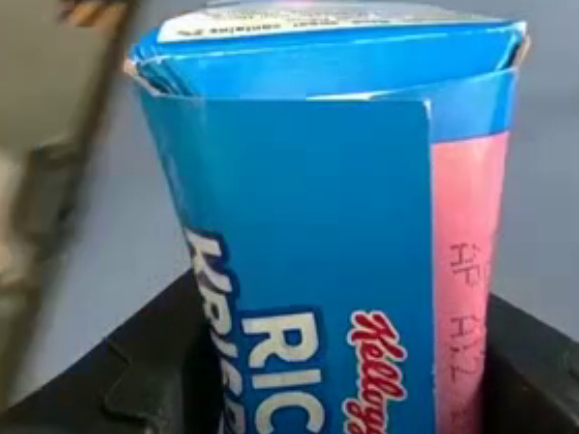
the point at <577, 15> camera depth (cm): 48
viewer distance to the point at <172, 211> (cm): 43
range to the point at <482, 288> (cm): 7
3D dist the point at <577, 15> to the point at <362, 141> (cm): 48
range offset the point at <546, 275> behind the point at <189, 333> (cm): 34
sensor-to-point at <191, 213> distance (cm): 7
